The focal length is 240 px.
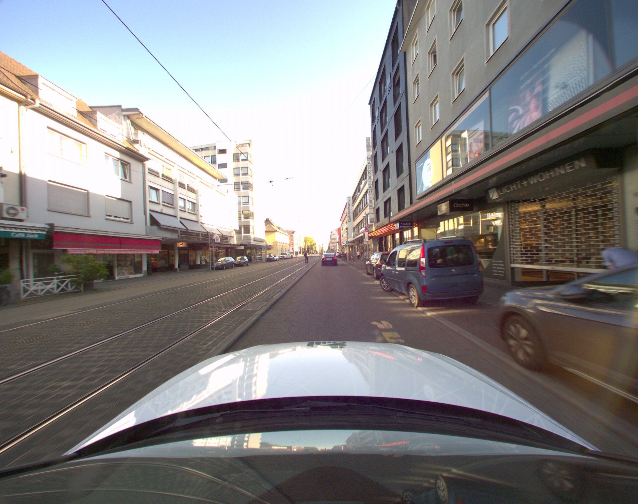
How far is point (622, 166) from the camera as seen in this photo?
517 centimetres

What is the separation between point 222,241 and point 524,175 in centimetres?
3874

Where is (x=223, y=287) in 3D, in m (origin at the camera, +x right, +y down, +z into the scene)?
(-4.65, 1.68, 11.12)

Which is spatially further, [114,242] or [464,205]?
[114,242]

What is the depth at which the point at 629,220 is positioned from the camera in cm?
508

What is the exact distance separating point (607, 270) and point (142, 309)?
30.5ft

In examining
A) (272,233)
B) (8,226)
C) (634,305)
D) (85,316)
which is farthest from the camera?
(272,233)

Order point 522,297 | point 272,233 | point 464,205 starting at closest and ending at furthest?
point 522,297
point 464,205
point 272,233

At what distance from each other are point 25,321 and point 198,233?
26823 millimetres

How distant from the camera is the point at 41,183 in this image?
547 inches

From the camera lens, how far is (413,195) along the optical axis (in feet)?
57.6

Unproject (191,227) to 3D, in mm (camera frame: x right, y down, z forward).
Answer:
(-15572, -2662, 28181)

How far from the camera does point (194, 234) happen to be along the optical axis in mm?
30866

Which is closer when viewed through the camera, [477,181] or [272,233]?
[477,181]

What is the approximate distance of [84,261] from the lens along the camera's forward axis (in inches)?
493

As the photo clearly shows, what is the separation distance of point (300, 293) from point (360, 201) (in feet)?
124

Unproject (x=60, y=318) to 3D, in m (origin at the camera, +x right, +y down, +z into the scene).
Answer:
(-6.80, 1.73, 6.18)

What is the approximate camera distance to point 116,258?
18589 mm

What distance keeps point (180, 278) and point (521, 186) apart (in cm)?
2147

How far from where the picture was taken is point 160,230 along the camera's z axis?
2285 cm

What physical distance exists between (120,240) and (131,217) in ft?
12.6

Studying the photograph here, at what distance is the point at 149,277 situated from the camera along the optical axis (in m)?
20.5
